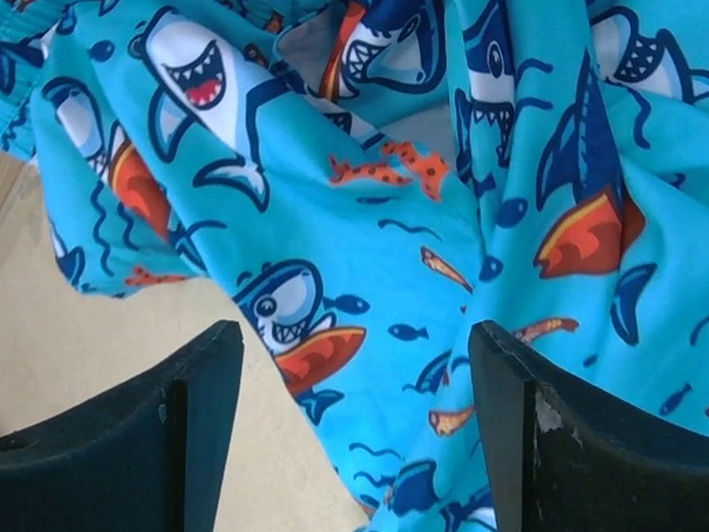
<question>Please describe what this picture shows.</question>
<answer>The picture shows a crumpled blue fabric item printed with cartoon sharks lying on a beige surface, with two black gripper fingers in the foreground.</answer>
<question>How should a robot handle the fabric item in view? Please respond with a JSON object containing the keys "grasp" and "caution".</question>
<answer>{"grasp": "Pinch a raised fold of the fabric between the two fingers and lift slowly.", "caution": "The material is soft and crumpled, so avoid pulling sharply or snagging it."}</answer>
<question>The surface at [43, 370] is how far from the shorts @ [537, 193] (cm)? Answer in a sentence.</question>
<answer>Measured in 3D, the distance from the shorts @ [537, 193] to the surface at [43, 370] is 37.6 cm.</answer>
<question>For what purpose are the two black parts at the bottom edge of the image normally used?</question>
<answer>They are gripper fingers, normally used to grasp and hold objects.</answer>
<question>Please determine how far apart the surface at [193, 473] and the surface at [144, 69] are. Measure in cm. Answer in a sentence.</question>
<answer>The estimated distance from the surface at [144, 69] to the surface at [193, 473] is 13.9 cm.</answer>
